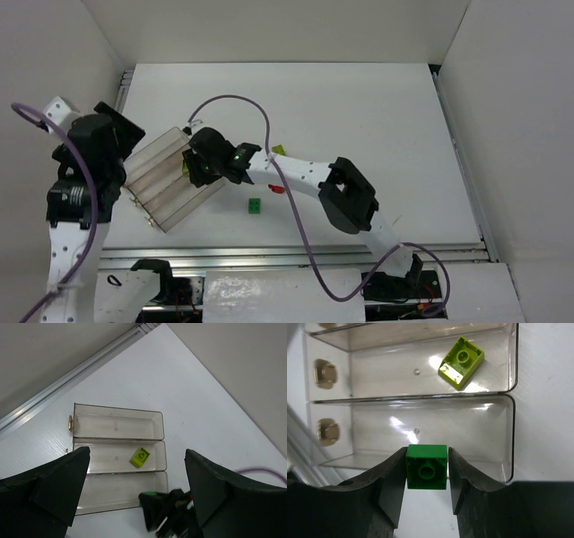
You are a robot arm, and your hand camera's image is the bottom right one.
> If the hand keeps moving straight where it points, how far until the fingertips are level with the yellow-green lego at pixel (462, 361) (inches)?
Roughly 4.1 in ahead of the tips.
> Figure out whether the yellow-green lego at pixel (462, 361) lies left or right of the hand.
From what I can see, right.
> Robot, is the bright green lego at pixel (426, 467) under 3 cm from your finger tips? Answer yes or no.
yes
